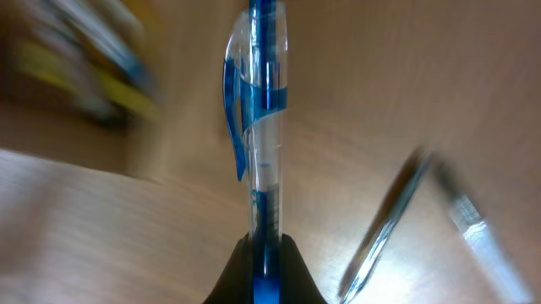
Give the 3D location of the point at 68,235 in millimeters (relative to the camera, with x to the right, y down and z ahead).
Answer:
(-187, 79, 254)

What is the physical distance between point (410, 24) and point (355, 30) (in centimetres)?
3.6

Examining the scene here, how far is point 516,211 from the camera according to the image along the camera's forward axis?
20.3cm

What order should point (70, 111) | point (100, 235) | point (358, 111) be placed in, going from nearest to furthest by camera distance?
point (358, 111) < point (70, 111) < point (100, 235)

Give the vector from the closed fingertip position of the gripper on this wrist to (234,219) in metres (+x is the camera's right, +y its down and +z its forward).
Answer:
(-0.028, 0.023, 0.136)

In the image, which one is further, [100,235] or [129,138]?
[100,235]

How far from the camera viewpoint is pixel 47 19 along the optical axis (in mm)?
205

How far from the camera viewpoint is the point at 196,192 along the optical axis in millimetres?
228

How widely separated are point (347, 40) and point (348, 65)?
0.053 ft

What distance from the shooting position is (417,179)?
20.5cm

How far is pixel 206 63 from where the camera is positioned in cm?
20.1

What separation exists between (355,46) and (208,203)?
165mm

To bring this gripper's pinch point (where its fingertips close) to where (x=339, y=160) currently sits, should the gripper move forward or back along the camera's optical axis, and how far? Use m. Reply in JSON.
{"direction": "forward", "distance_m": 0.113}

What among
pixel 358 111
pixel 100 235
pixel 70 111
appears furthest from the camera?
pixel 100 235

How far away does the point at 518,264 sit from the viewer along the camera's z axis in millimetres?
213

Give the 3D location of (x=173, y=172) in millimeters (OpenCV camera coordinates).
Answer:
(-78, 18, 226)

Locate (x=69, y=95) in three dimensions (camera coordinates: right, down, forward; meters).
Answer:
(-0.159, -0.045, 0.218)

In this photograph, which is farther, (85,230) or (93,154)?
(85,230)

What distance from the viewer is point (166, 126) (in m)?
0.22

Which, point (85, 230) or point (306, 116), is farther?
point (85, 230)

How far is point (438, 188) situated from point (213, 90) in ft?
0.61

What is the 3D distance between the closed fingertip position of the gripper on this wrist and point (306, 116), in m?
0.13

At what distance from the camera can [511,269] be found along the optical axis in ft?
0.70

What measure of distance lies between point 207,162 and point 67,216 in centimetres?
14.7

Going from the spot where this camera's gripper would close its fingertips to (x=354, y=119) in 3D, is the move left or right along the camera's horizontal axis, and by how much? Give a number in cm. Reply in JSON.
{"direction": "right", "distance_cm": 6.3}

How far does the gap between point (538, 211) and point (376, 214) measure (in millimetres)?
115

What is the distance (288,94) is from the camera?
0.20 meters
